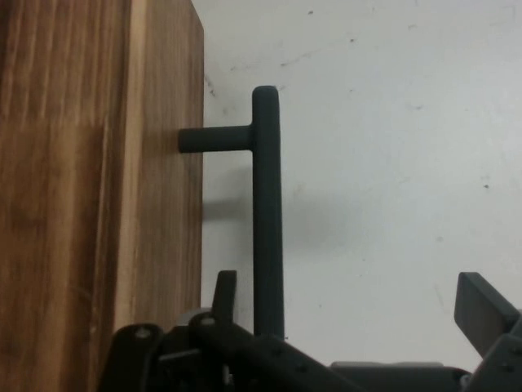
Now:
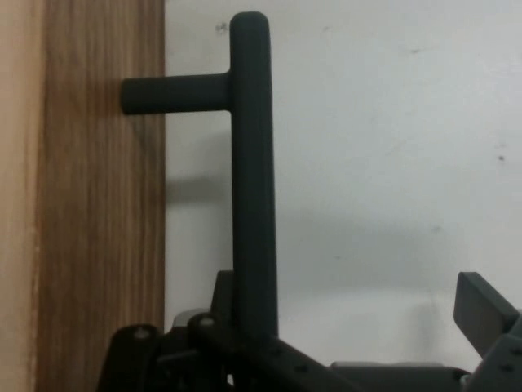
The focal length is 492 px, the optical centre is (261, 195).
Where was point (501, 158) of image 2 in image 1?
[486, 186]
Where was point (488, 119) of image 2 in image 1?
[477, 157]
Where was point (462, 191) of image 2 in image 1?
[458, 210]
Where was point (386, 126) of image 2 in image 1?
[400, 161]
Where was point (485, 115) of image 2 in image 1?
[475, 154]
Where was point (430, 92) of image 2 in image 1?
[433, 137]
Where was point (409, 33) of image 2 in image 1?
[417, 94]
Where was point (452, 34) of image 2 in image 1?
[448, 95]
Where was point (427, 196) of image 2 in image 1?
[432, 213]
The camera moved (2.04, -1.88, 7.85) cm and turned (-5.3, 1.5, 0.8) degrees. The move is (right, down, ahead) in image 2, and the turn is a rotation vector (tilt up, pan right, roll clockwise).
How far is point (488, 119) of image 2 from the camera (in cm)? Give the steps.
Match in image 1: (477, 157)
Lens distortion: small
With the camera's turn undone = (477, 157) rotated by (5.3, -1.5, -0.8) degrees = (463, 108)
Shift in x = 463 − 488 = -25 px
Pixels from centre = 463 − 261 = 202 px
Depth = (focal length × move right − pixels from centre × move ahead) / shift = (492 × 2.04 − 202 × 7.85) / (-25) = (1003.68 − 1585.7) / (-25) = -582.02 / (-25) = 23.3 cm
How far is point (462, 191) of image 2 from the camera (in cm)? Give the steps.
Match in image 1: (458, 210)
Lens distortion: small
With the camera's turn undone = (458, 210) rotated by (5.3, -1.5, -0.8) degrees = (443, 162)
Shift in y = 162 − 191 = -29 px
Pixels from centre = 162 − 195 = -33 px
Depth = (focal length × move down − pixels from centre × move ahead) / shift = (492 × (-1.88) − (-33) × 7.85) / (-29) = (-924.96 − (-259.05)) / (-29) = -665.91 / (-29) = 23.0 cm
